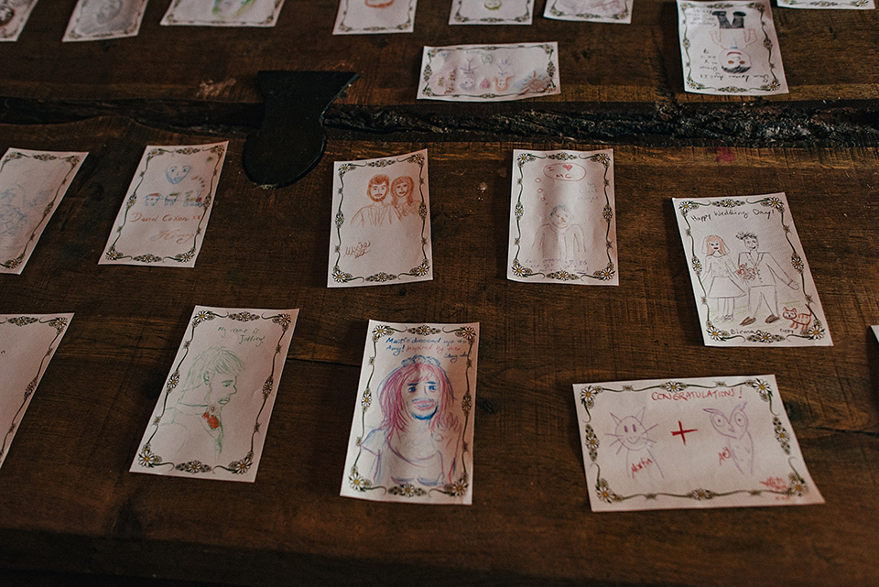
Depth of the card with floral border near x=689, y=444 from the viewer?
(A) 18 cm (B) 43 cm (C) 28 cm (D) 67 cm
(B)
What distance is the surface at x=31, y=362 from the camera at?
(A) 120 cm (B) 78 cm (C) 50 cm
(C)
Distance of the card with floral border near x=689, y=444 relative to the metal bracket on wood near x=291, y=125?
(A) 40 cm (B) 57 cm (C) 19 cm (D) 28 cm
(A)
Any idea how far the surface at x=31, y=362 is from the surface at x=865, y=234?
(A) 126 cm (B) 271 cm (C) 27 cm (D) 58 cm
(D)
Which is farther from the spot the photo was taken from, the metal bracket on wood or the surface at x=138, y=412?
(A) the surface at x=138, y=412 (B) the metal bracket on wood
(B)
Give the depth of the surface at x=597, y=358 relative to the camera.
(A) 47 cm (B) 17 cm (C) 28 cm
(A)
